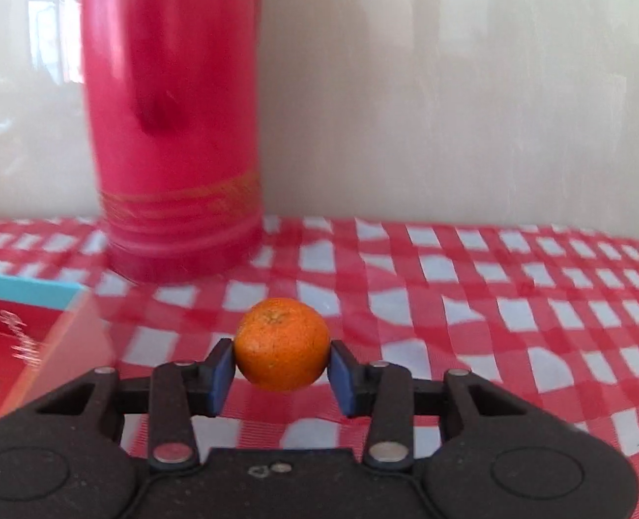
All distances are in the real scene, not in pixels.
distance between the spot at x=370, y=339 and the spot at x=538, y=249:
25.4 centimetres
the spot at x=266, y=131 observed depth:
37.2 centimetres
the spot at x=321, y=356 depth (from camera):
12.4 centimetres
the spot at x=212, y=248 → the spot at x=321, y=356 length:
18.4 centimetres
